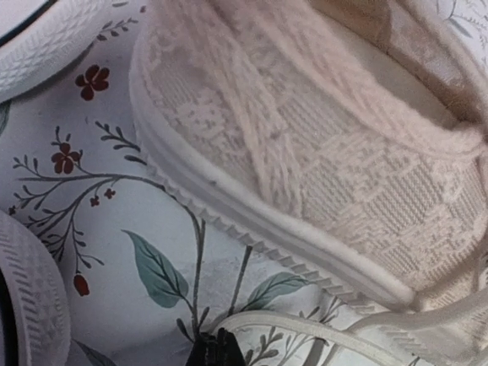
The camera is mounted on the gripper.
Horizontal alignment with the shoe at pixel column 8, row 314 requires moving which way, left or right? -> left
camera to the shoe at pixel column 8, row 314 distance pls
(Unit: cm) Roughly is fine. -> 6
